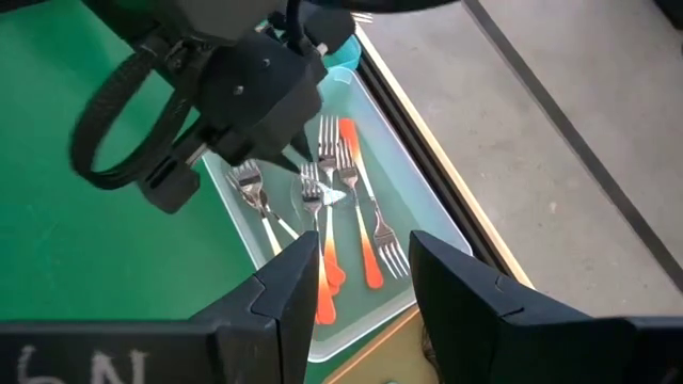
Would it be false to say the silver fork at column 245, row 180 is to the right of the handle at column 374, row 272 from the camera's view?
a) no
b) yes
b
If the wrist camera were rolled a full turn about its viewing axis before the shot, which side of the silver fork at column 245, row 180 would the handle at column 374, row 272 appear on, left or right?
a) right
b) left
a
